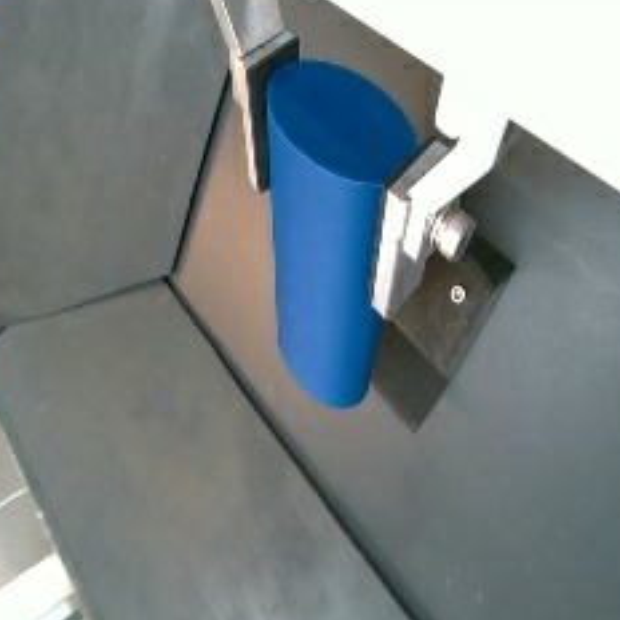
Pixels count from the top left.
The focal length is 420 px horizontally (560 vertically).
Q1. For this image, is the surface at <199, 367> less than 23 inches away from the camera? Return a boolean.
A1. True

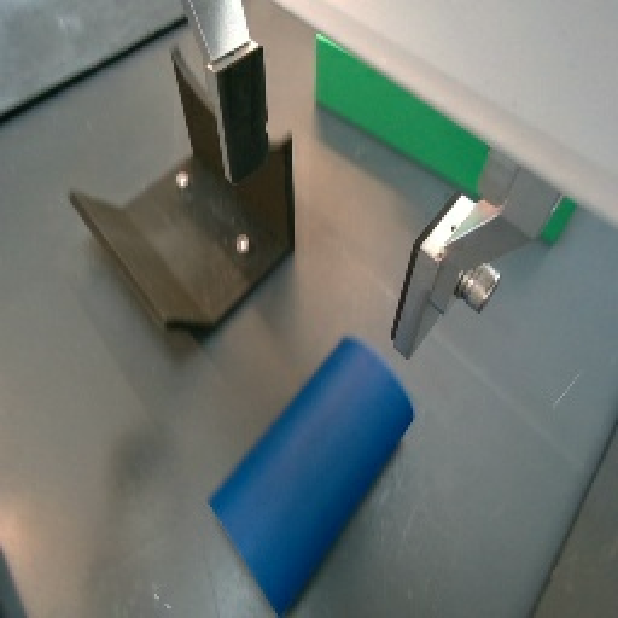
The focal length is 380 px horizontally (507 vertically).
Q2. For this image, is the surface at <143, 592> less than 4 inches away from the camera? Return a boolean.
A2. False

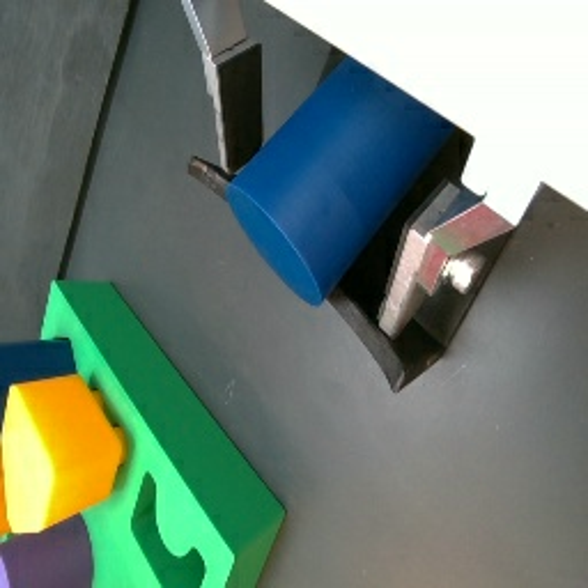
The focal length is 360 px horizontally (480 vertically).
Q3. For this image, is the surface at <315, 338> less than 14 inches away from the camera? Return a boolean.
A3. True

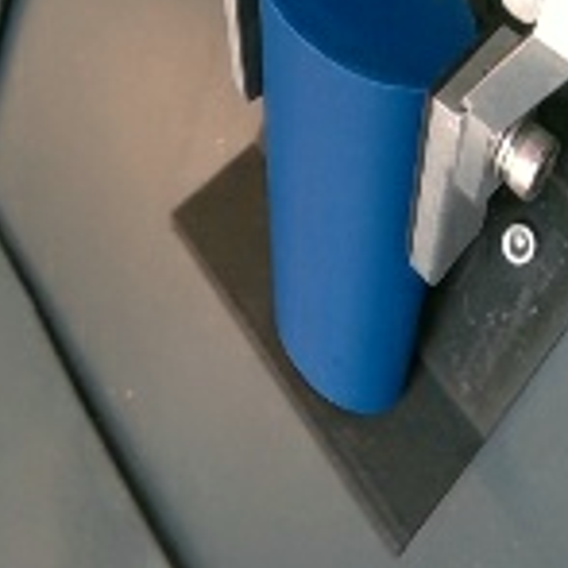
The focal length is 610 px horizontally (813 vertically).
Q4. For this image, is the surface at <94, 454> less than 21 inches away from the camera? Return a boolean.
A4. True

